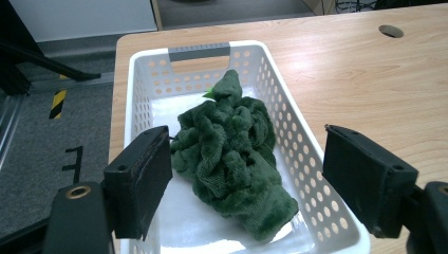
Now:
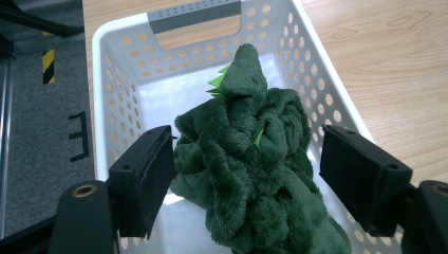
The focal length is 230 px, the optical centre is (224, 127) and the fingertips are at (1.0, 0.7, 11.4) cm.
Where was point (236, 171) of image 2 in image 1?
[217, 129]
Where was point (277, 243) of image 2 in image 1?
[242, 186]
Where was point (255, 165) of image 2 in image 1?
[229, 126]
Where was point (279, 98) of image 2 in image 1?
[250, 102]
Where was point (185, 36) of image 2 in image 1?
[190, 67]
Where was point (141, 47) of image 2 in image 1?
[159, 70]
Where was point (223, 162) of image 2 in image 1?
[209, 124]
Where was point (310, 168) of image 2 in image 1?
[273, 160]
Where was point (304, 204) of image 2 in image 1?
[264, 168]
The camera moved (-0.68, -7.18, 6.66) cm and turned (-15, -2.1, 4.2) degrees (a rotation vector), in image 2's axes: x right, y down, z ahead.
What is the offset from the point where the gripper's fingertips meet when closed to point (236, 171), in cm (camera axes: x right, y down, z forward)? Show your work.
Match in image 1: (217, 129)
Lens distortion: small
Corrected for the turn = (217, 129) rotated by (15, 2.1, -4.2) degrees = (223, 68)
Shift in y = 68 - 171 = -103 px
Pixels from centre = 68 - 127 = -59 px
Depth = (focal length * move down - pixels from centre * move ahead) / shift = (230 * (-7.18) - (-59) * 6.66) / (-103) = (-1651.4 - (-392.94)) / (-103) = -1258.46 / (-103) = 12.2 cm
Right of the camera = (x - centre x) * depth / focal length = (236 - 224) * 12.2 / 230 = 0.6 cm
Down from the camera = (y - centre y) * depth / focal length = (171 - 127) * 12.2 / 230 = 2.3 cm
Offset = (right, down, depth) - fingertips = (0.6, 2.3, 12.2) - (1.0, 0.7, 11.4) = (-0.4, 1.6, 0.8) cm
Between the fingers? no
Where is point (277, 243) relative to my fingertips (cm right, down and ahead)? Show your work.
Match in image 1: (242, 186)
Lens distortion: small
Corrected for the turn = (242, 186) rotated by (15, 2.1, -4.2) degrees = (252, 123)
Shift in y = 123 - 243 = -120 px
Pixels from centre = 123 - 127 = -4 px
Depth = (focal length * move down - pixels from centre * move ahead) / shift = (230 * (-7.18) - (-4) * 6.66) / (-120) = (-1651.4 - (-26.64)) / (-120) = -1624.76 / (-120) = 13.5 cm
Right of the camera = (x - centre x) * depth / focal length = (277 - 224) * 13.5 / 230 = 3.1 cm
Down from the camera = (y - centre y) * depth / focal length = (243 - 127) * 13.5 / 230 = 6.8 cm
Offset = (right, down, depth) - fingertips = (3.1, 6.8, 13.5) - (1.0, 0.7, 11.4) = (2.1, 6.1, 2.1) cm
Between the fingers? no
